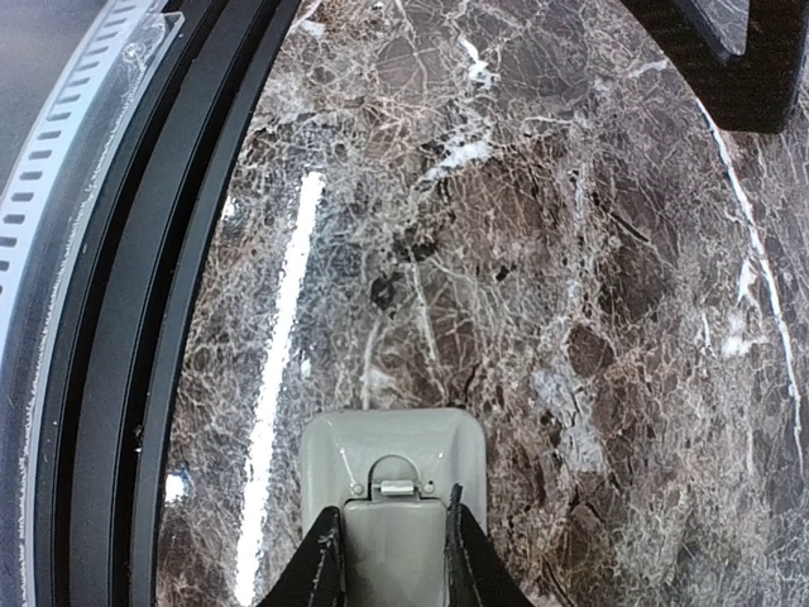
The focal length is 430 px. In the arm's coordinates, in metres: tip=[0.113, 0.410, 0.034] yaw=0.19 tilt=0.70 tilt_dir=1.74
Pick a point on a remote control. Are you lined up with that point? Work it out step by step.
Remote control: at (391, 468)
Going straight down, the gripper lands at: (394, 524)
Gap right in the image ≈ 0.000 m
Gap up in the image ≈ 0.013 m
Image right, in the arm's axes = (cos(yaw), sin(yaw)) = (cos(0.19), sin(0.19)) = (0.982, 0.189)
Image up, in the arm's axes = (-sin(yaw), cos(yaw)) = (-0.189, 0.982)
Move = gap right * image right + gap up * image up = 0.000 * (0.982, 0.189) + 0.013 * (-0.189, 0.982) = (-0.002, 0.013) m
New position = tip + move = (0.113, 0.410) + (-0.002, 0.013) = (0.111, 0.423) m
Length of the move = sqrt((-0.002)^2 + 0.013^2) = 0.013 m
Lined up (within 0.02 m)? 0.013 < 0.02, so yes
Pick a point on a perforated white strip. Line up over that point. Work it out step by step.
Perforated white strip: at (54, 146)
Going straight down, the gripper lands at: (394, 524)
Gap right in the image ≈ -0.154 m
Gap up in the image ≈ 0.135 m
Image right, in the arm's axes = (cos(yaw), sin(yaw)) = (cos(0.19), sin(0.19)) = (0.982, 0.189)
Image up, in the arm's axes = (-sin(yaw), cos(yaw)) = (-0.189, 0.982)
Move = gap right * image right + gap up * image up = -0.154 * (0.982, 0.189) + 0.135 * (-0.189, 0.982) = (-0.177, 0.103) m
New position = tip + move = (0.113, 0.410) + (-0.177, 0.103) = (-0.064, 0.513) m
Length of the move = sqrt((-0.177)^2 + 0.103^2) = 0.205 m
Already lined up (within 0.02 m)? 0.205 >= 0.02, so no
